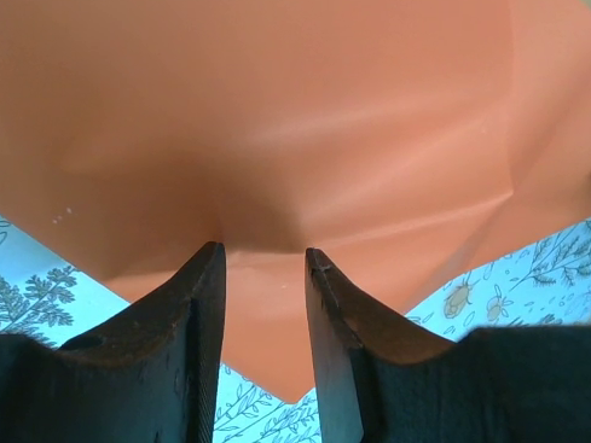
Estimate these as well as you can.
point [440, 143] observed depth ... 7 inches
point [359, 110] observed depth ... 6 inches
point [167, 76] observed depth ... 5 inches
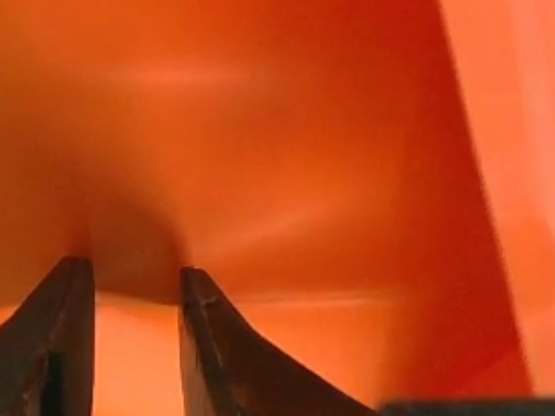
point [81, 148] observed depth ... 6 inches
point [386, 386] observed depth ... 8 inches
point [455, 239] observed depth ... 8 inches
